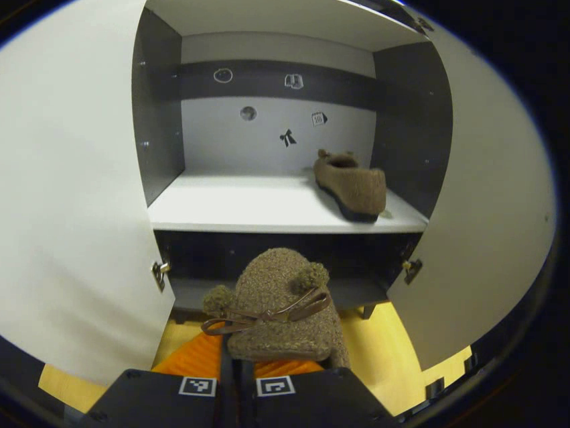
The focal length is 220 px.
**Question:** Along the viewing direction, how far away is the point at (405, 245)? Spell it out.
**Answer:** three hundred eighty millimetres

**Question:** For this image, determine the depth of the point at (267, 176). Spell it out.
**Answer:** four hundred seventy-four millimetres

**Question:** Give me the range from the camera to the point at (350, 214). Spell it out.
**Answer:** three hundred five millimetres

**Question:** Need depth of the point at (366, 147) from the camera. Spell it out.
**Answer:** five hundred forty-one millimetres

**Question:** Looking at this photo, what's the depth of the point at (93, 302)? Spell it out.
**Answer:** one hundred twenty-one millimetres

**Question:** Tell me how far into the scene the point at (249, 384) sits, measured from the camera. Spell it out.
**Answer:** sixty-three millimetres

**Question:** Compute the depth of the point at (328, 269) in camera coordinates. Spell it out.
**Answer:** four hundred sixty-nine millimetres

**Question:** How far is the point at (267, 176) from the point at (405, 245)? Spell it out.
**Answer:** three hundred forty-one millimetres

